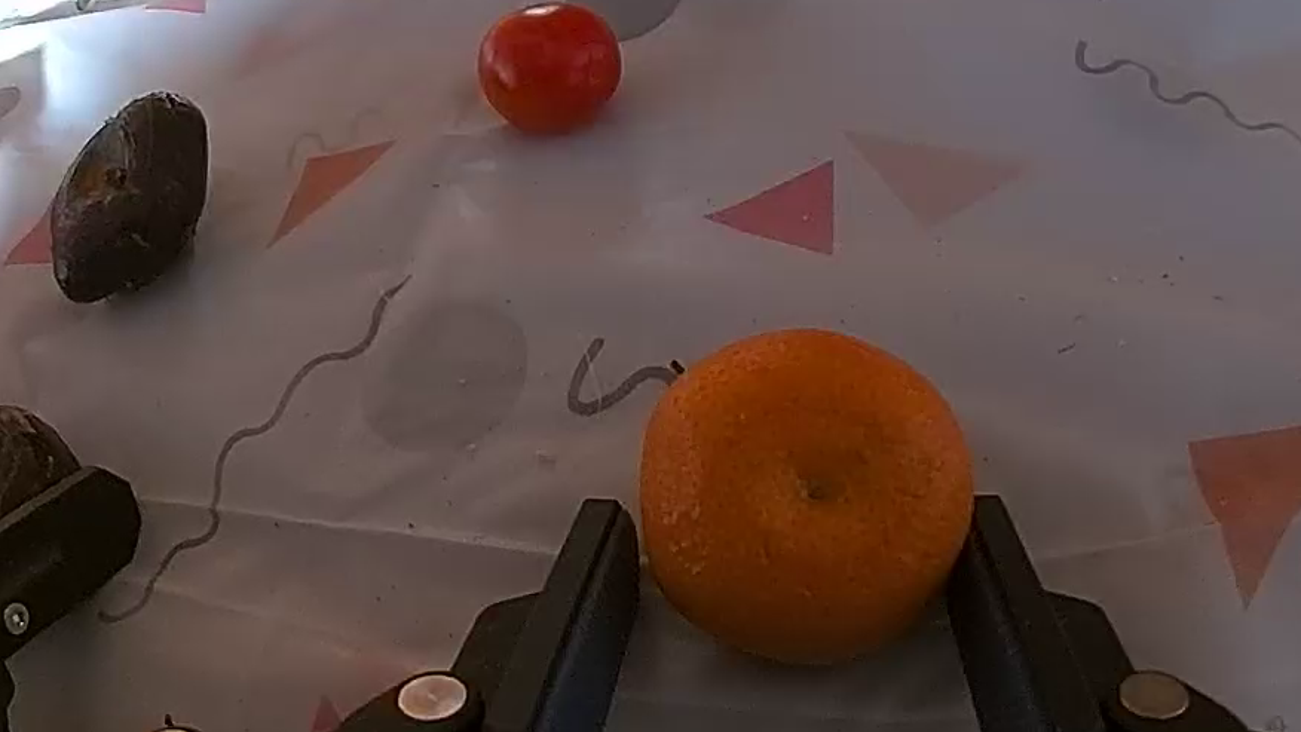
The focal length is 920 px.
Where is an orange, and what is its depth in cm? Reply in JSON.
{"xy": [804, 499], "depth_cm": 10.1}
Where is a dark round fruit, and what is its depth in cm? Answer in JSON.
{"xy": [126, 204], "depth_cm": 15.1}
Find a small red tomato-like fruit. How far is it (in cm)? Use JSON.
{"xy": [548, 63], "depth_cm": 17.6}
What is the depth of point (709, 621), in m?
0.100
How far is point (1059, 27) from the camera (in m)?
0.191
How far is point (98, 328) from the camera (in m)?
0.155
